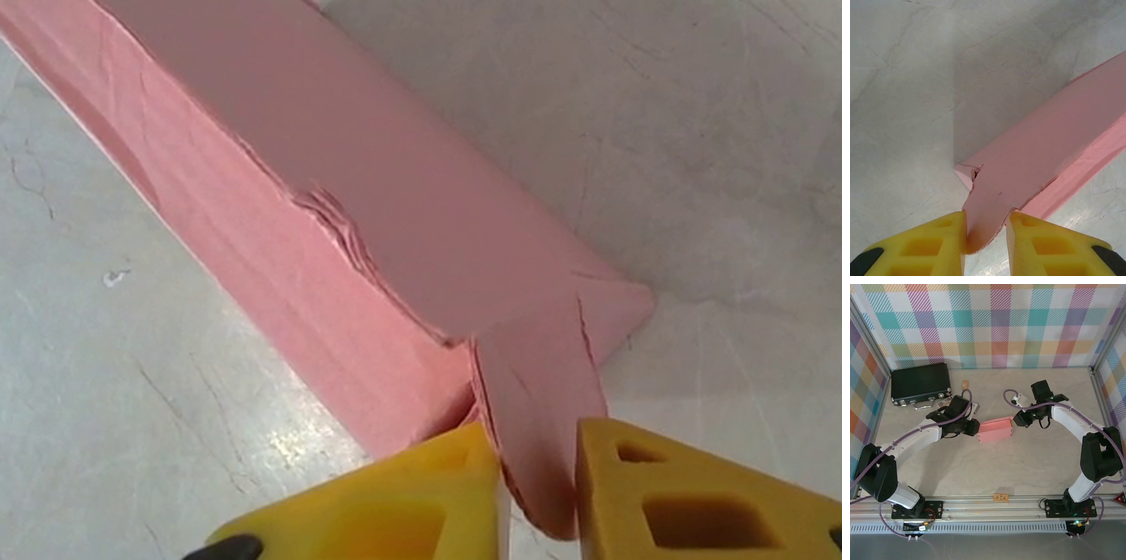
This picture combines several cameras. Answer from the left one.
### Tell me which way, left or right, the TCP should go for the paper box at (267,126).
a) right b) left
b

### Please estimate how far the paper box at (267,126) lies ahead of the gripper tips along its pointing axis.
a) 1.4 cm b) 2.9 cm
b

